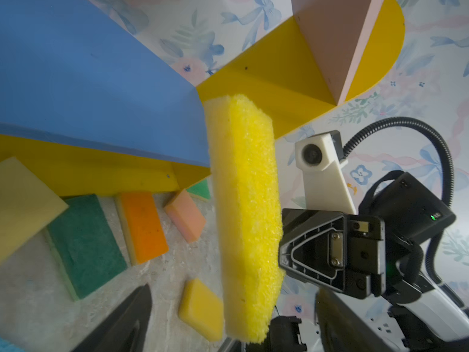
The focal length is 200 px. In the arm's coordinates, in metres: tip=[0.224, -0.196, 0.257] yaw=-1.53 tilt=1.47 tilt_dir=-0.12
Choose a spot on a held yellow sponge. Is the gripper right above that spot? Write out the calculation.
Held yellow sponge: pixel (245, 214)
Where the gripper would land: (87, 342)
Error right in the image ≈ -0.017 m (measured in the arm's xy plane; from this camera angle, the point appears right of the landing spot)
Error up in the image ≈ 0.027 m
Image right, in the arm's axes = (cos(yaw), sin(yaw)) = (cos(-1.53), sin(-1.53)) = (0.041, -0.999)
Image up, in the arm's axes = (-sin(yaw), cos(yaw)) = (0.999, 0.041)
Move = error right · image right + error up · image up = -0.017 · (0.041, -0.999) + 0.027 · (0.999, 0.041) = (0.026, 0.018) m
Goal = tip + move = (0.224, -0.196) + (0.026, 0.018) = (0.250, -0.178) m
Length of the move = √(0.026² + 0.018²) = 0.032 m
Lined up (within 0.02 m)? 0.032 ≥ 0.02, so no
